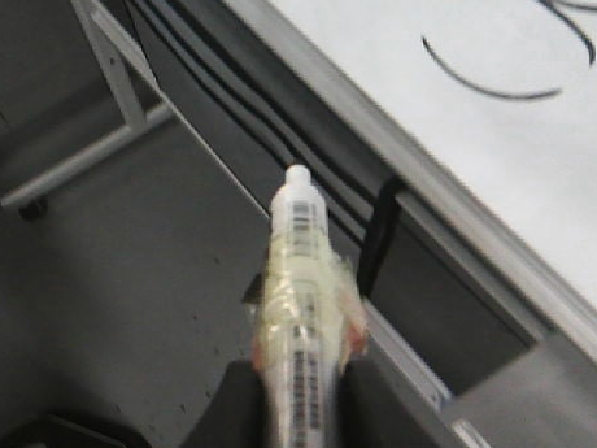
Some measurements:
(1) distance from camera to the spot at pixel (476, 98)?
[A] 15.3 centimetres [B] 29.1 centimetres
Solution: B
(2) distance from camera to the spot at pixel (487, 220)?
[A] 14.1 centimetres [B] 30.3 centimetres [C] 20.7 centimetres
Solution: B
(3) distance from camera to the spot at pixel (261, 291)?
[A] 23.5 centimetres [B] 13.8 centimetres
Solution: B
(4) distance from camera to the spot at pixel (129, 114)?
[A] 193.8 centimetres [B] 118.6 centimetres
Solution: B
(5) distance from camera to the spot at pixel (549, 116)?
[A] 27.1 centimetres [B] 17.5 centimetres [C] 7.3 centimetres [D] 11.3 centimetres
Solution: A
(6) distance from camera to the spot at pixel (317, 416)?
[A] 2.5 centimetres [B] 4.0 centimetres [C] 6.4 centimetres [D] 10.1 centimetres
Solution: D
